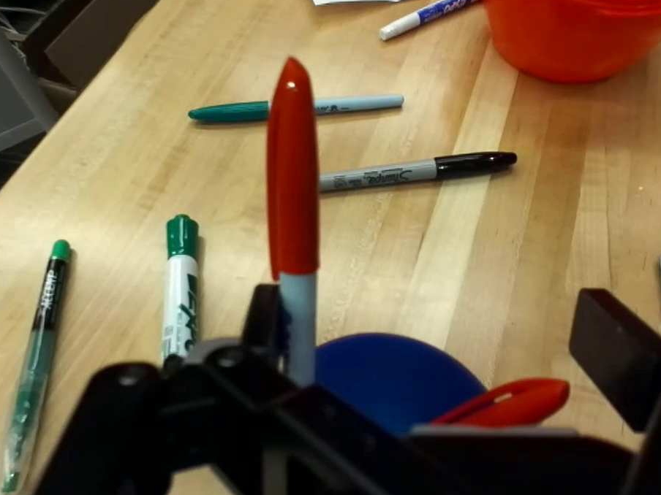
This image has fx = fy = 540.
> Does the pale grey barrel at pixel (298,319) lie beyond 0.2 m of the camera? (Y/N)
N
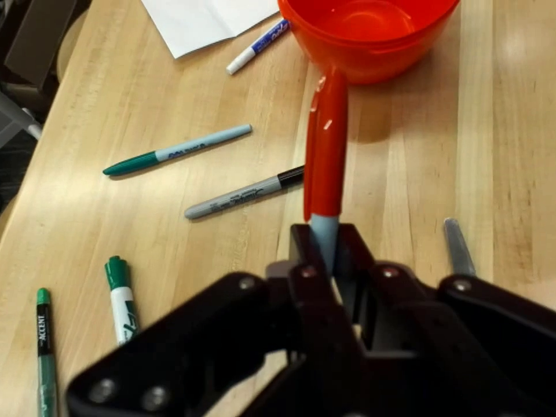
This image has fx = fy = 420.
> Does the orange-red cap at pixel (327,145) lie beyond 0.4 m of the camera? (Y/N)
N
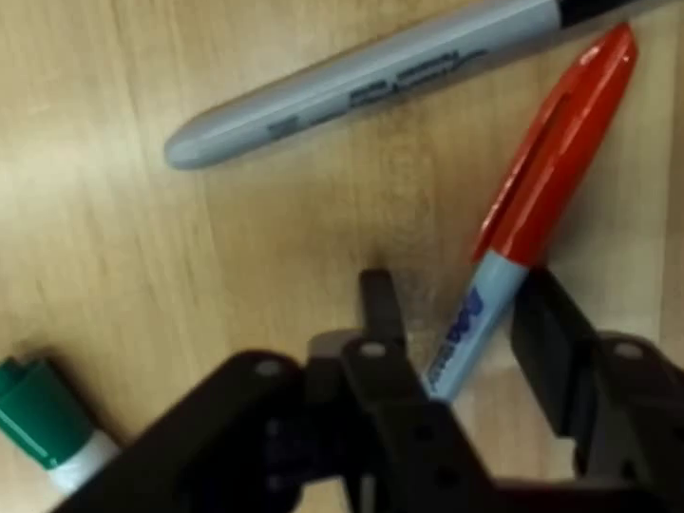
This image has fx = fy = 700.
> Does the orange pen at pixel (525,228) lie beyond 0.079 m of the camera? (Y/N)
Y
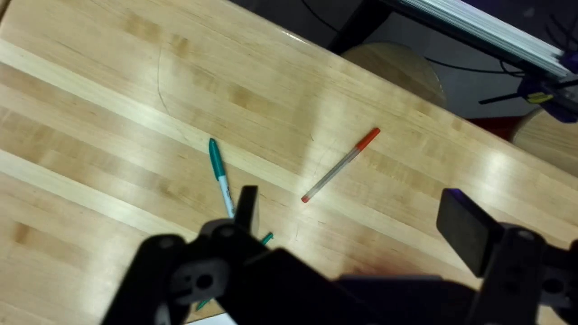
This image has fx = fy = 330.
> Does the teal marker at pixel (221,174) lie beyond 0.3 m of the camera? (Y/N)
Y
